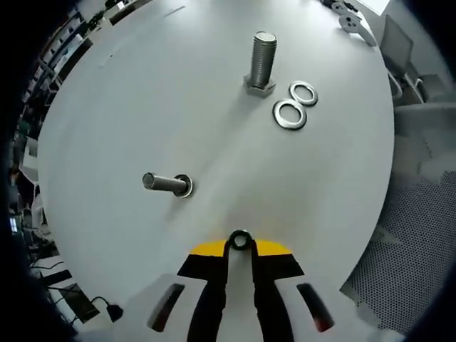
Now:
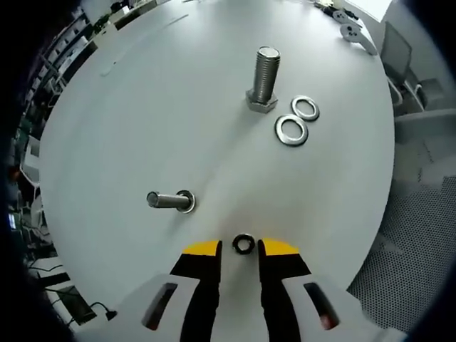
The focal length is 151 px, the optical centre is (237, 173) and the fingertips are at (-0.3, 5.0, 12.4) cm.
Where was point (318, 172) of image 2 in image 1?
[317, 156]
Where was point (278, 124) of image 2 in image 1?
[276, 108]
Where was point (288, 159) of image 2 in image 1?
[287, 142]
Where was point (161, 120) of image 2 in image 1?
[160, 108]
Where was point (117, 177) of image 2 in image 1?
[116, 166]
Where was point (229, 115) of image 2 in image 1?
[227, 100]
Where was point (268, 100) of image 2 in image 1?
[265, 84]
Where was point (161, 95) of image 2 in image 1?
[160, 84]
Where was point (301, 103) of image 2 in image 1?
[300, 89]
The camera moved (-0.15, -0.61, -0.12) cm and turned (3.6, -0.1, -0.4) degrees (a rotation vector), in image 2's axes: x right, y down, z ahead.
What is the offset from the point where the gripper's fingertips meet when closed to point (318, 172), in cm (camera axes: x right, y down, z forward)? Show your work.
Match in image 1: (317, 156)
Lens distortion: small
Corrected for the turn = (317, 156) rotated by (-3.6, 0.1, 0.4) degrees = (317, 166)
Shift in y = 166 − 172 = -6 px, too small to triangulate
Depth ≈ 13.3 cm
Right of the camera ≈ 7.9 cm
Down from the camera ≈ -0.2 cm
From the fingertips = (right, down, depth) − fingertips = (7.9, -0.2, 13.3) − (-0.3, 5.0, 12.4) = (8.2, -5.2, 0.9) cm
Would closing now pinch that exact spot? no
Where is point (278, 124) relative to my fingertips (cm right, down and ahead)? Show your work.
Match in image 1: (276, 108)
Lens distortion: small
Corrected for the turn = (276, 108) rotated by (-3.6, 0.1, 0.4) degrees = (276, 119)
Shift in y = 119 − 124 = -5 px, too small to triangulate
Depth ≈ 14.1 cm
Right of the camera ≈ 4.1 cm
Down from the camera ≈ -4.9 cm
From the fingertips = (right, down, depth) − fingertips = (4.1, -4.9, 14.1) − (-0.3, 5.0, 12.4) = (4.4, -9.9, 1.7) cm
Would closing now pinch that exact spot? no
